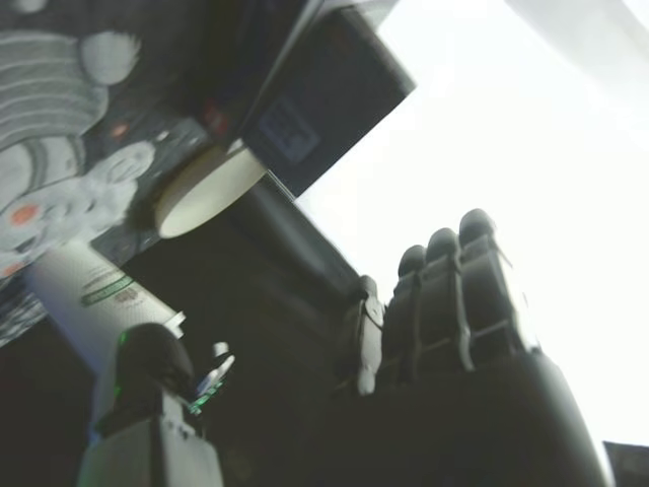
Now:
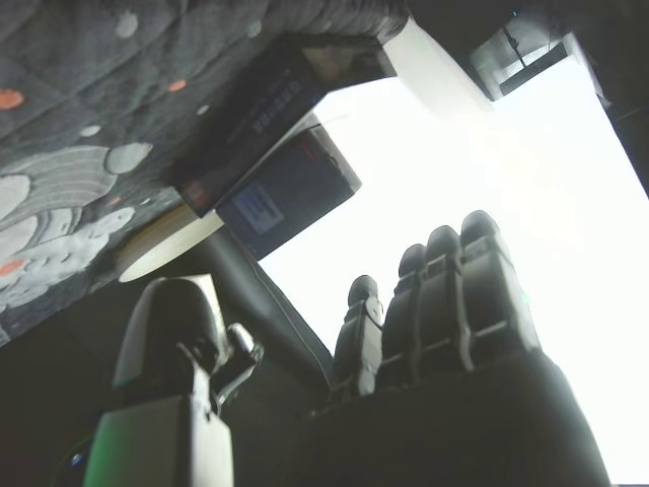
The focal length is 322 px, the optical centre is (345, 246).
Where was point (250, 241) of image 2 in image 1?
[285, 175]
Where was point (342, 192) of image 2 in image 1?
[390, 95]
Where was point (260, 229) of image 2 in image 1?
[294, 158]
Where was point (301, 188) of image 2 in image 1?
[338, 96]
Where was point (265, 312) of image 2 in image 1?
[318, 269]
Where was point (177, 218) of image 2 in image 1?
[207, 160]
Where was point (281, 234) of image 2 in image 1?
[318, 162]
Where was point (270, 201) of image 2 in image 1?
[301, 119]
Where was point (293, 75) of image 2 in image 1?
out of view
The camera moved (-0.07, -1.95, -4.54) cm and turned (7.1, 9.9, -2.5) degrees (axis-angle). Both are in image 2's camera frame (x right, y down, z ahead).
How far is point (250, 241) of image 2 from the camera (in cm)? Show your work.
In image 1: (285, 175)
Lens distortion: small
Corrected for the turn = (285, 175) rotated by (-7.1, -9.9, 2.5) degrees = (229, 210)
Parallax in y = 210 - 241 = -31 px
Pixels from centre = 210 - 246 = -36 px
Depth = (focal length × move down - pixels from centre × move ahead) / parallax = (322 × (-1.95) - (-36) × (-4.54)) / (-31) = (-627.9 - 163.44) / (-31) = -791.34 / (-31) = 25.5 cm
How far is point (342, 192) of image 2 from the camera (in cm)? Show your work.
In image 1: (390, 95)
Lens distortion: small
Corrected for the turn = (390, 95) rotated by (-7.1, -9.9, 2.5) degrees = (339, 143)
Parallax in y = 143 - 192 = -49 px
Pixels from centre = 143 - 246 = -103 px
Depth = (focal length × move down - pixels from centre × move ahead) / parallax = (322 × (-1.95) - (-103) × (-4.54)) / (-49) = (-627.9 - 467.62) / (-49) = -1095.52 / (-49) = 22.4 cm
